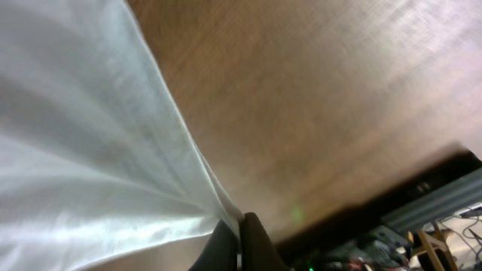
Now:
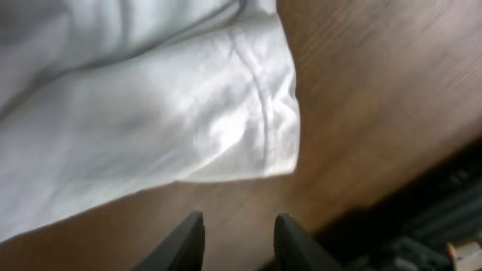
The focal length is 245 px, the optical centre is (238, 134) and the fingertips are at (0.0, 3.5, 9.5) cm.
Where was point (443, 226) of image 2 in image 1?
[407, 219]
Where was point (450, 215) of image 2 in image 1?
[414, 212]
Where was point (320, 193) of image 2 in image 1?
[324, 196]
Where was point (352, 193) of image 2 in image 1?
[348, 195]
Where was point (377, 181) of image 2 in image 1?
[369, 187]
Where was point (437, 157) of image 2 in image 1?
[411, 173]
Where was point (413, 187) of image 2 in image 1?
[391, 191]
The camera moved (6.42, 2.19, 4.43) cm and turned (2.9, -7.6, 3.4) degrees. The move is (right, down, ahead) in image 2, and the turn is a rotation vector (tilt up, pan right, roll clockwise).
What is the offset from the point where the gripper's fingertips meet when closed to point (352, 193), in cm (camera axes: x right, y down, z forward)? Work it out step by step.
In image 1: (348, 195)
Lens distortion: small
With the camera's turn undone = (348, 195) rotated by (-2.9, 7.6, -3.4) degrees = (396, 205)
Shift in x = 396 - 352 = 44 px
Pixels from centre = 396 - 238 = 158 px
Depth = (focal length · move right - pixels from centre · move ahead) / shift = (245 · 6.42 - 158 · 4.43) / 44 = (1572.9 - 699.94) / 44 = 872.96 / 44 = 19.8 cm
Right of the camera = (x - centre x) · depth / focal length = (352 - 238) · 19.8 / 245 = 9.2 cm
Down from the camera = (y - centre y) · depth / focal length = (193 - 134) · 19.8 / 245 = 4.8 cm
Offset = (right, down, depth) - fingertips = (9.2, 4.8, 19.8) - (0.0, 3.5, 9.5) = (9.2, 1.3, 10.3) cm
Is that point where the fingertips would close? no
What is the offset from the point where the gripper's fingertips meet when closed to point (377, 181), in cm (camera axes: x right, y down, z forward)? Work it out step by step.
In image 1: (369, 187)
Lens distortion: small
With the camera's turn undone = (369, 187) rotated by (-2.9, 7.6, -3.4) degrees = (420, 196)
Shift in x = 420 - 377 = 43 px
Pixels from centre = 420 - 238 = 182 px
Depth = (focal length · move right - pixels from centre · move ahead) / shift = (245 · 6.42 - 182 · 4.43) / 43 = (1572.9 - 806.26) / 43 = 766.64 / 43 = 17.8 cm
Right of the camera = (x - centre x) · depth / focal length = (377 - 238) · 17.8 / 245 = 10.1 cm
Down from the camera = (y - centre y) · depth / focal length = (181 - 134) · 17.8 / 245 = 3.4 cm
Offset = (right, down, depth) - fingertips = (10.1, 3.4, 17.8) - (0.0, 3.5, 9.5) = (10.1, -0.1, 8.3) cm
Is that point where the fingertips would close? no
